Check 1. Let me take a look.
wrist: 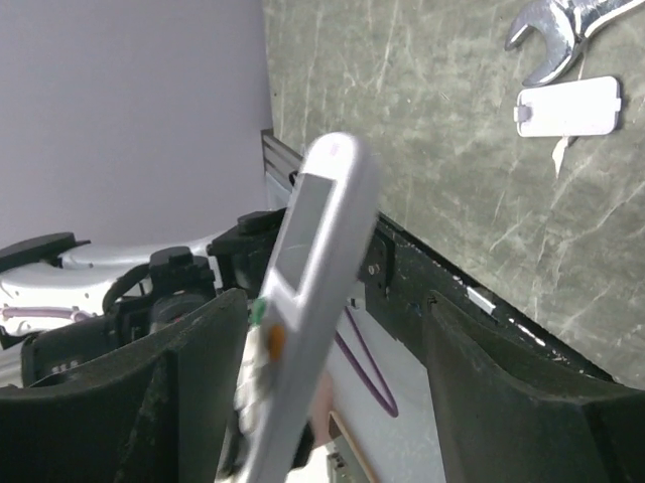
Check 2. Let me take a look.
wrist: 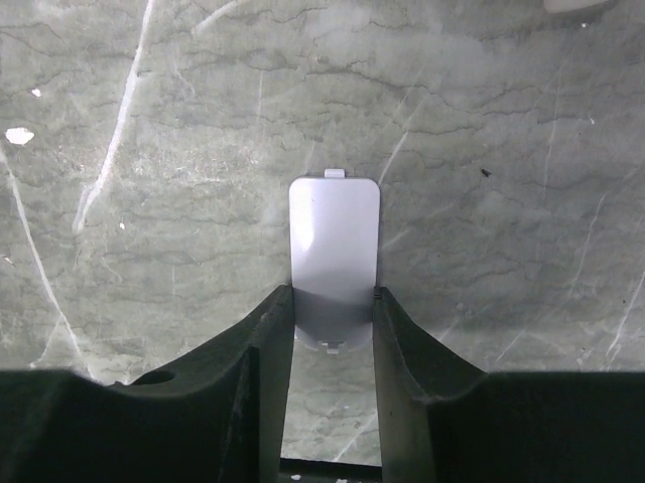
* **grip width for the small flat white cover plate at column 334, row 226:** 28 mm.
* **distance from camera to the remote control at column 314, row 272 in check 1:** 127 mm.
